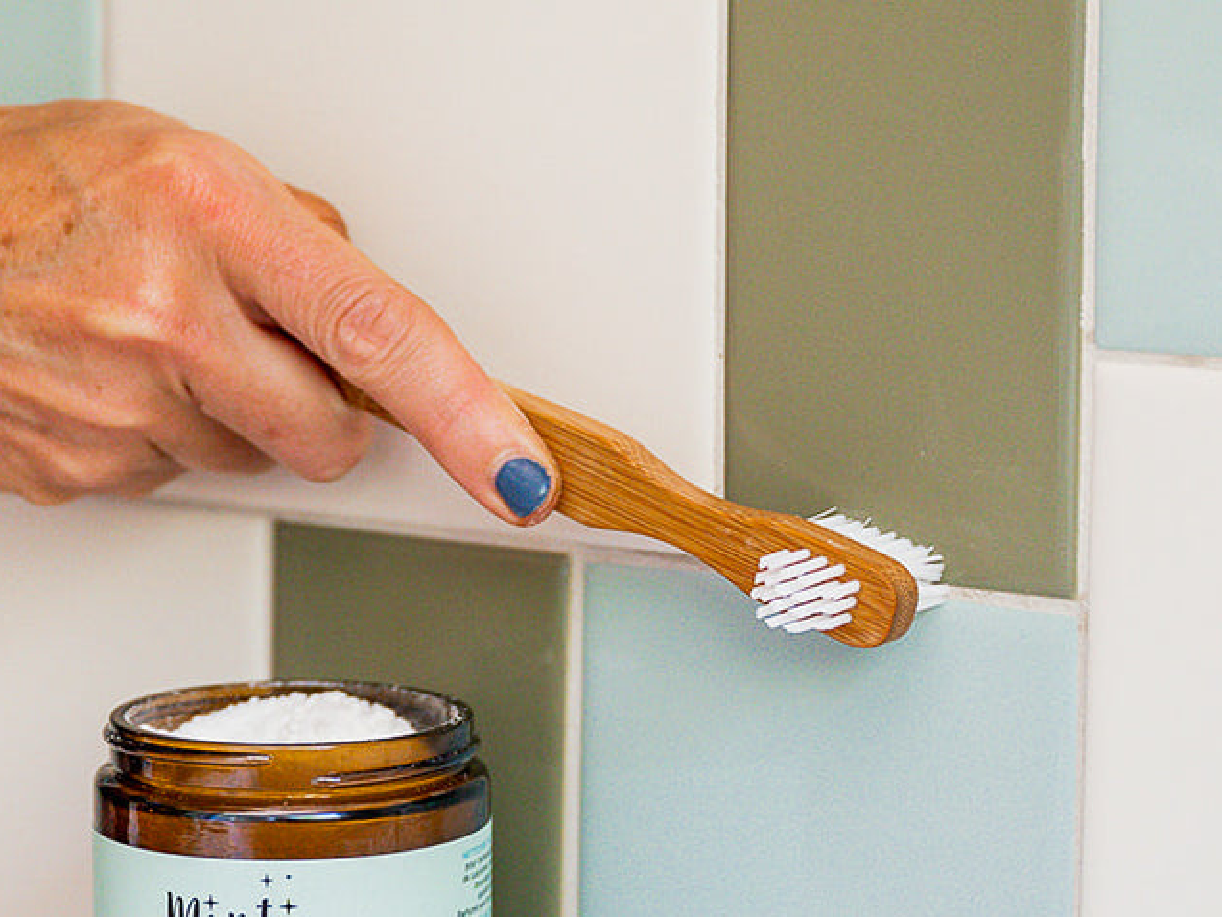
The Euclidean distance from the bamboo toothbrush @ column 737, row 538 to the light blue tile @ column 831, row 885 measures 6.9 cm.
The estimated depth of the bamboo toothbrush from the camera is 61.6 cm.
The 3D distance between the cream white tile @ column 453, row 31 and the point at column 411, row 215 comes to 3.6 cm.
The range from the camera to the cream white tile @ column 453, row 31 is 66.7 cm.
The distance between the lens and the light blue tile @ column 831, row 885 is 64.1 cm.
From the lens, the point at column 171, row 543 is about 71.0 cm away.
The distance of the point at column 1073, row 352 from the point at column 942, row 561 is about 4.4 cm.
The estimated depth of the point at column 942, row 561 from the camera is 62.8 cm.
